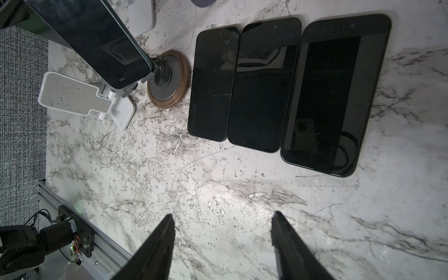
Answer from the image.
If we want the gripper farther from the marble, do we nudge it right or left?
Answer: Left
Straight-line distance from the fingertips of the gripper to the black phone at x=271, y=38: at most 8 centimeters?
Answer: Nope
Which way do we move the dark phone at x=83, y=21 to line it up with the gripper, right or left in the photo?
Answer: Right
